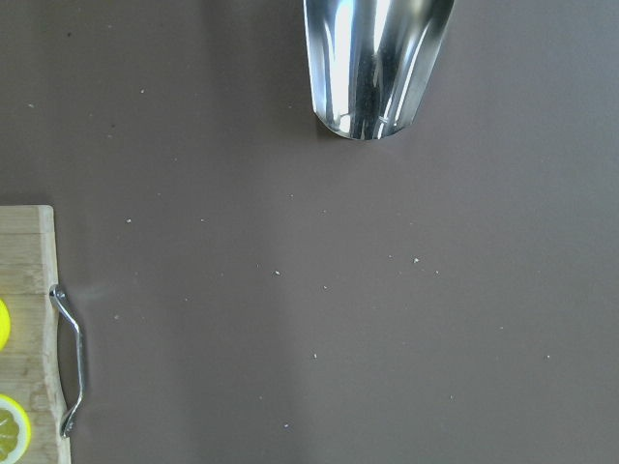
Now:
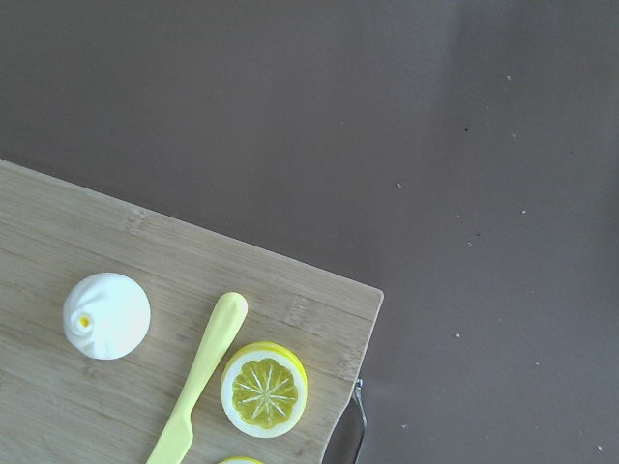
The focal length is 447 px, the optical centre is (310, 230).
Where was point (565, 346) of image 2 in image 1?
[219, 196]
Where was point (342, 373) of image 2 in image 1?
[32, 289]
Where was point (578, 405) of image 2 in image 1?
[248, 243]
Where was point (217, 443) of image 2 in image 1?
out of view
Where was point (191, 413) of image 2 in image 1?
out of view
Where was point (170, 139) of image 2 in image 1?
out of view
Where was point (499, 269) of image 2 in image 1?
[142, 149]
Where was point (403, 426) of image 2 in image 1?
[116, 317]
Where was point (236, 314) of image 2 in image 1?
out of view
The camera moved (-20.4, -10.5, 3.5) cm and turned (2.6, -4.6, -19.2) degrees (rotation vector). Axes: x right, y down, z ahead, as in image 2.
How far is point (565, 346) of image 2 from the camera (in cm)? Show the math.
Match in image 1: (219, 196)
Lens distortion: small
With the camera's turn undone = (219, 196) rotated by (-2.6, 4.6, 19.2) degrees = (268, 195)
Disparity in x = 268 - 565 = -297 px
Pixels from centre = 268 - 310 = -42 px
Depth = (focal length * move right - pixels from centre * move ahead) / disparity = (447 * (-20.4) - (-42) * 3.5) / (-297) = (-9118.8 - (-147)) / (-297) = -8971.8 / (-297) = 30.2 cm
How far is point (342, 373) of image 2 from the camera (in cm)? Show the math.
Match in image 1: (32, 289)
Lens distortion: small
With the camera's turn undone = (32, 289) rotated by (-2.6, 4.6, 19.2) degrees = (71, 221)
Disparity in x = 71 - 342 = -271 px
Pixels from centre = 71 - 310 = -239 px
Depth = (focal length * move right - pixels from centre * move ahead) / disparity = (447 * (-20.4) - (-239) * 3.5) / (-271) = (-9118.8 - (-836.5)) / (-271) = -8282.3 / (-271) = 30.6 cm
